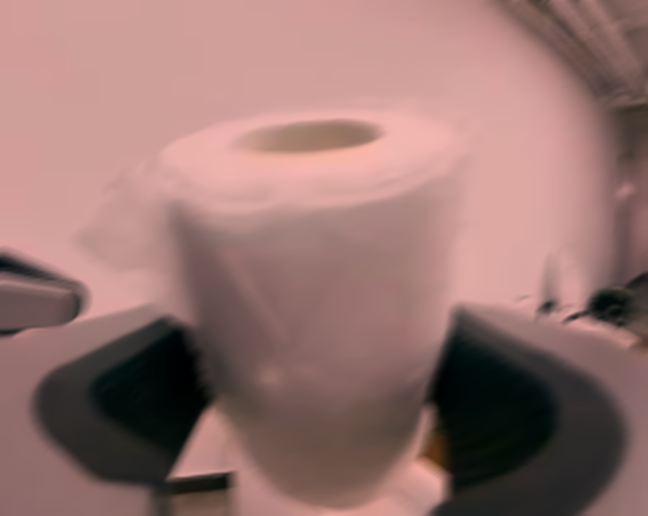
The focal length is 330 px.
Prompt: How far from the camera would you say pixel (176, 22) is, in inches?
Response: Approximately 30.6in

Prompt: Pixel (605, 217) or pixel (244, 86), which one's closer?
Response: Pixel (244, 86)

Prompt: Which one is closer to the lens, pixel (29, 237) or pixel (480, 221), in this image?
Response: Pixel (29, 237)

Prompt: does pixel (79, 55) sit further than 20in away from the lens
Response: Yes

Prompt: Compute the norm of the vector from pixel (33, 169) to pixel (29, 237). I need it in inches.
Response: Approximately 7.3in

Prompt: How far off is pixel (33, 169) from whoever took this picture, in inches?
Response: Approximately 27.6in

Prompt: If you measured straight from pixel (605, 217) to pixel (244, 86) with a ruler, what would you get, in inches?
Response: Approximately 158.2in

